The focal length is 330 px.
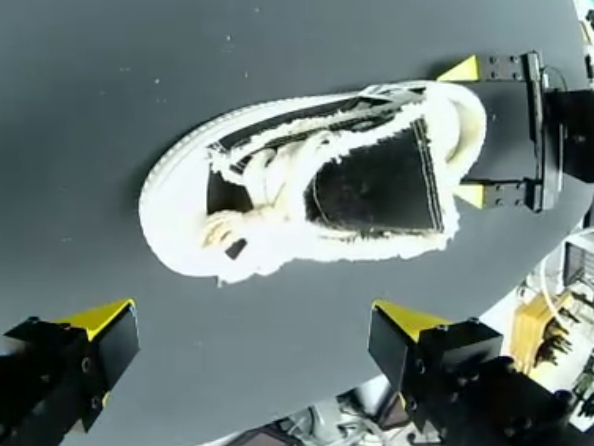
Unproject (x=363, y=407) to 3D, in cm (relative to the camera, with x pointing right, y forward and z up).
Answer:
(26.6, 110.6, -69.7)

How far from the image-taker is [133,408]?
0.274m

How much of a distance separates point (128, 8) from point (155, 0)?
0.065 ft

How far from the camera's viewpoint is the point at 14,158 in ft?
0.580

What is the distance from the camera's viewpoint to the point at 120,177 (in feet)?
0.682

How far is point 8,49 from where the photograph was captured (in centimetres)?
14.9

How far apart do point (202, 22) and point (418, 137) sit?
161mm

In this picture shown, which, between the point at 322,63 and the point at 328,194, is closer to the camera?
the point at 328,194

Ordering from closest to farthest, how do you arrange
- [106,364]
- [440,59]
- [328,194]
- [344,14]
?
[106,364] < [328,194] < [344,14] < [440,59]

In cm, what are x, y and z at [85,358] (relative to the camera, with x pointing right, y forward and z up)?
(-5.2, 6.8, -3.7)

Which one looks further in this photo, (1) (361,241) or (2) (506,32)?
(2) (506,32)

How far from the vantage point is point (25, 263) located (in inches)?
7.96

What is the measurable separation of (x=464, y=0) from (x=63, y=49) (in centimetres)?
35.4

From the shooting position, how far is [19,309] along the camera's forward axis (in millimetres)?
210

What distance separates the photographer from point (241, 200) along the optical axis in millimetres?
178

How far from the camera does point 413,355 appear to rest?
8.3 centimetres

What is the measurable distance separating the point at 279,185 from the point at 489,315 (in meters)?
1.998

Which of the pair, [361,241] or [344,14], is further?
[344,14]

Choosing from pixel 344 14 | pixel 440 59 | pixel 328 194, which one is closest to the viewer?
pixel 328 194

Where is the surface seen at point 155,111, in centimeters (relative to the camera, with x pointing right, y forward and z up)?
(-9.5, 20.1, 7.5)

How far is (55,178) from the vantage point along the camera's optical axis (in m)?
0.193

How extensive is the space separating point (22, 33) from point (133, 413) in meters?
0.364

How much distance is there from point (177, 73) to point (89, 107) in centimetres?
6.7
